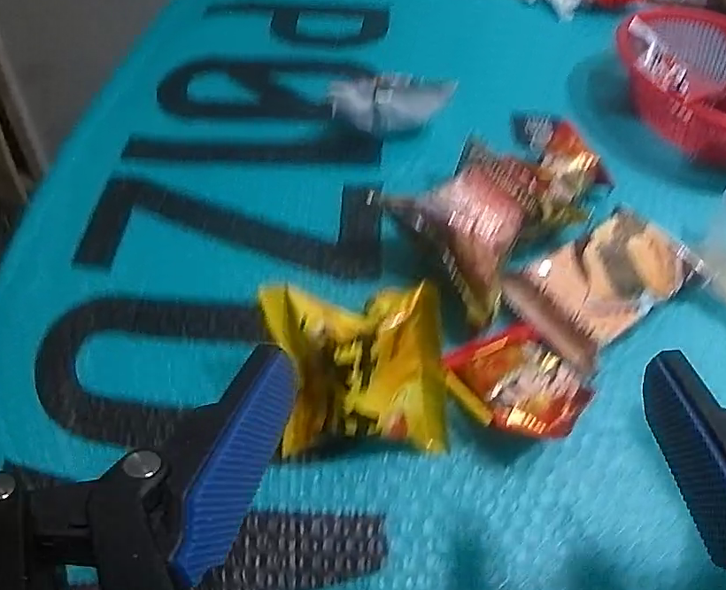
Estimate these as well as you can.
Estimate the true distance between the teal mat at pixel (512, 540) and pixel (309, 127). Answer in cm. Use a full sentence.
The Euclidean distance from the teal mat at pixel (512, 540) to pixel (309, 127) measures 27.2 centimetres.
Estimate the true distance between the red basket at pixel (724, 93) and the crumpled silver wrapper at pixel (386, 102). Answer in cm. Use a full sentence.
The Euclidean distance from the red basket at pixel (724, 93) to the crumpled silver wrapper at pixel (386, 102) measures 25.1 centimetres.
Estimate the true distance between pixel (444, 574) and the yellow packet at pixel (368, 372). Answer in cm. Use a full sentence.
The Euclidean distance from pixel (444, 574) to the yellow packet at pixel (368, 372) measures 8.7 centimetres.
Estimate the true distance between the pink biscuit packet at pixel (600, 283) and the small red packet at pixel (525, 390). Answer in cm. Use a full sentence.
The Euclidean distance from the pink biscuit packet at pixel (600, 283) to the small red packet at pixel (525, 390) measures 7.3 centimetres.
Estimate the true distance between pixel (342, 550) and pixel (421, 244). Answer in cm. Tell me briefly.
The Euclidean distance from pixel (342, 550) to pixel (421, 244) measures 14.0 centimetres.
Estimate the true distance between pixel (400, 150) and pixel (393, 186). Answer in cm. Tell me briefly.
The Euclidean distance from pixel (400, 150) to pixel (393, 186) measures 3.3 centimetres.
